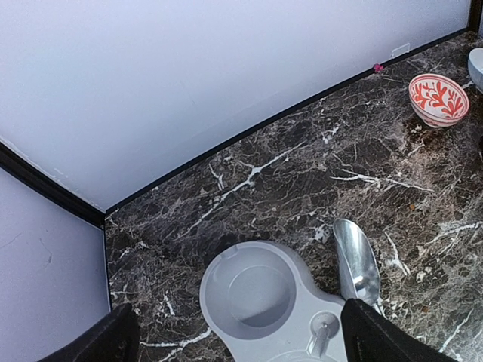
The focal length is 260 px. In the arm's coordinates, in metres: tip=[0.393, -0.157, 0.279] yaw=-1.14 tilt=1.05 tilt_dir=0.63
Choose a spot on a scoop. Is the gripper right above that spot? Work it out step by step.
Scoop: at (355, 258)
Where the gripper would land: (302, 327)
Gap right in the picture ≈ 0.071 m
Gap up in the picture ≈ 0.072 m
Picture right, in the arm's axes = (cos(yaw), sin(yaw)) = (cos(-1.14), sin(-1.14)) = (0.418, -0.909)
Picture up, in the arm's axes = (-sin(yaw), cos(yaw)) = (0.909, 0.418)
Move = gap right × picture right + gap up × picture up = 0.071 × (0.418, -0.909) + 0.072 × (0.909, 0.418) = (0.095, -0.034) m
Goal = tip + move = (0.393, -0.157) + (0.095, -0.034) = (0.488, -0.191) m
Distance to move = √(0.095² + (-0.034)²) = 0.101 m
Lined up (within 0.02 m)? 0.101 ≥ 0.02, so no
